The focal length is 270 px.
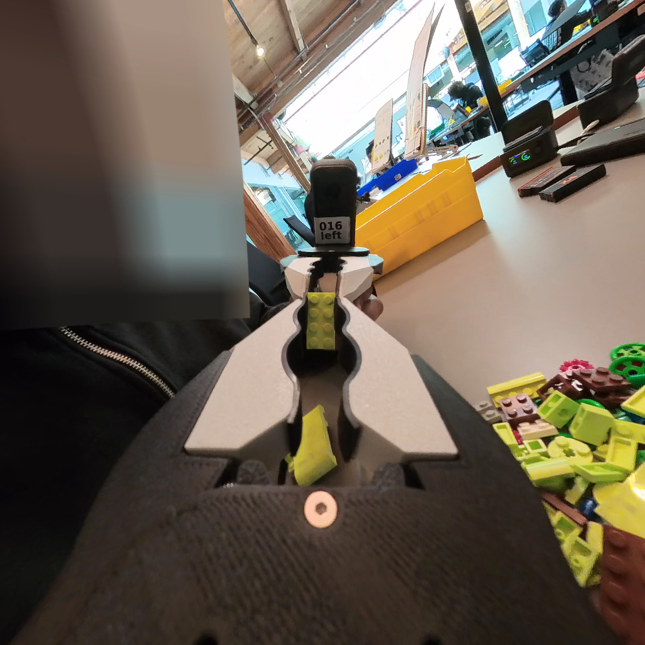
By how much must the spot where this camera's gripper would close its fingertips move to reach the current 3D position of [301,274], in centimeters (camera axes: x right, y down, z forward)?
(-1.4, -1.7, 2.9)

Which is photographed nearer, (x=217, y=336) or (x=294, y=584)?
(x=294, y=584)

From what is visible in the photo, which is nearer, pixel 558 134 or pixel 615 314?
pixel 615 314

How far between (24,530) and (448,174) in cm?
54.9

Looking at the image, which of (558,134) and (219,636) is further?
(558,134)

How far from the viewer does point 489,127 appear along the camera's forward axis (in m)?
3.918

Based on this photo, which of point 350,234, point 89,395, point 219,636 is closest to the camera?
point 219,636

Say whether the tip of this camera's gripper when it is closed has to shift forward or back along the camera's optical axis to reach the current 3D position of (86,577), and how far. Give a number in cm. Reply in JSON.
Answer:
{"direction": "back", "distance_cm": 10.8}

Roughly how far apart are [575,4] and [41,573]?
2.986 meters

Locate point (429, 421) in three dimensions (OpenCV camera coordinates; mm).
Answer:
(28, 26, 71)

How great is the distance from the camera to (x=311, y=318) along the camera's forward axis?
0.144m

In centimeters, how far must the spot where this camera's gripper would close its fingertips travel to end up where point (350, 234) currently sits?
16.3

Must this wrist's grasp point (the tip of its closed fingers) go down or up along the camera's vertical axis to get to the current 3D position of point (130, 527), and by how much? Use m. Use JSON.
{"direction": "down", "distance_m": 0.053}

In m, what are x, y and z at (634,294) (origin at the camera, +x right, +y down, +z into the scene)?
(0.212, -0.019, 0.184)

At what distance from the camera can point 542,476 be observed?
0.393ft

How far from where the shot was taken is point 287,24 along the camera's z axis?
4095mm

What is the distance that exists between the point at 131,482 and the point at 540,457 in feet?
0.552

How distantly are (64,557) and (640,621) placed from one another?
9.07 inches

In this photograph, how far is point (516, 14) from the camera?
4.202 m

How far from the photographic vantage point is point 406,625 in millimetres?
38

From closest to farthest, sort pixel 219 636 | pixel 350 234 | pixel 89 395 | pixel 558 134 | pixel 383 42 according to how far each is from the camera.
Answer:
1. pixel 219 636
2. pixel 89 395
3. pixel 350 234
4. pixel 558 134
5. pixel 383 42

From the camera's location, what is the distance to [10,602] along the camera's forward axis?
115 millimetres

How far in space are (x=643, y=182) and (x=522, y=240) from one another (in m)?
0.109

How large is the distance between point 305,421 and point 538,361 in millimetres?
184

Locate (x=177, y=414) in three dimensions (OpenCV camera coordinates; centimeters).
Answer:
(-3.8, 2.4, 7.2)

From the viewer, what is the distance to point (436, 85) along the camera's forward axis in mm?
4993

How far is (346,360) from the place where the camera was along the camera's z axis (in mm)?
108
